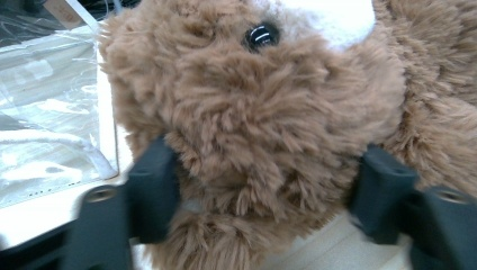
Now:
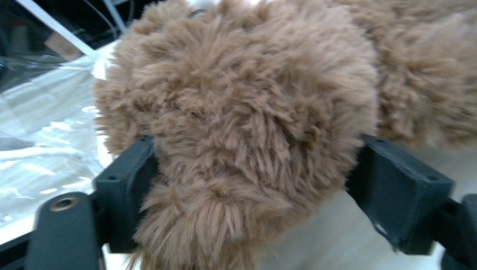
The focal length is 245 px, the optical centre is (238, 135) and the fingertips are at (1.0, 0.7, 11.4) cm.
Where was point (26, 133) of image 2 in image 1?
[13, 105]
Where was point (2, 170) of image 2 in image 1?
out of view
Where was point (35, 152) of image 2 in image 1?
[33, 135]
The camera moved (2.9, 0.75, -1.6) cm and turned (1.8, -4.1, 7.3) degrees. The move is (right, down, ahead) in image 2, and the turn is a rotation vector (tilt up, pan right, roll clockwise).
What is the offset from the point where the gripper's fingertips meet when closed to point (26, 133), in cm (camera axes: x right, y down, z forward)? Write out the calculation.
Match in image 1: (13, 105)
Lens distortion: small
Corrected for the turn = (13, 105) rotated by (-1.8, 4.1, -7.3) degrees = (42, 140)
Parallax in x = 42 − 26 = 16 px
Pixels from centre = 42 − 238 = -196 px
Depth = (focal length × move right − pixels from centre × move ahead) ÷ parallax = (245 × 2.9 − (-196) × (-1.6)) ÷ 16 = (710.5 − 313.6) ÷ 16 = 396.9 ÷ 16 = 24.8 cm
Right of the camera ≈ -21.7 cm
Down from the camera ≈ -0.2 cm
From the fingertips = (right, down, depth) − fingertips = (-21.7, -0.2, 24.8) − (1.0, 0.7, 11.4) = (-22.7, -0.9, 13.4) cm
Is that point where the fingertips would close? no
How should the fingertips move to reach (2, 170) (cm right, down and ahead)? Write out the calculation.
Match in image 1: out of view, so can't triangulate
Estimated depth ≈ 22.1 cm
Right of the camera ≈ -21.5 cm
Down from the camera ≈ 3.2 cm
From the fingertips = (right, down, depth) − fingertips = (-21.5, 3.2, 22.1) − (1.0, 0.7, 11.4) = (-22.5, 2.5, 10.7) cm
Is that point where the fingertips would close? no
